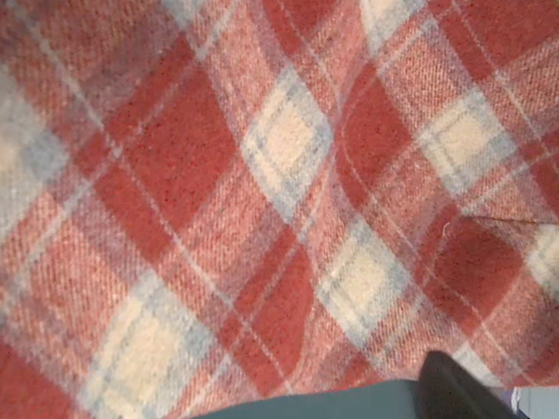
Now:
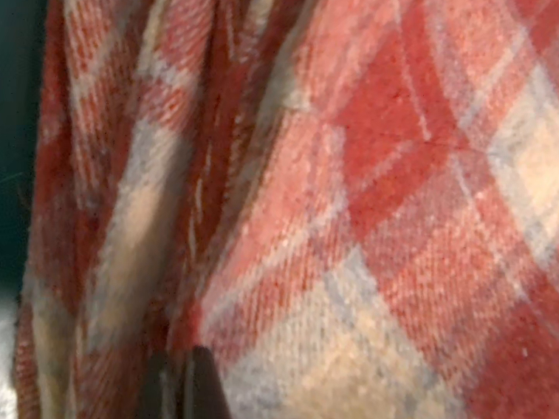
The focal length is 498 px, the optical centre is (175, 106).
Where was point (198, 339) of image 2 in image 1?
moved
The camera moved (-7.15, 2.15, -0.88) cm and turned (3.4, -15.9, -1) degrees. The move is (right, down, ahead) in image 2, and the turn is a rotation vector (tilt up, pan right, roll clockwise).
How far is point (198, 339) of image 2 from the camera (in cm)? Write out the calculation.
Match in image 1: it moved, so can't triangulate
Depth ≈ 10.9 cm
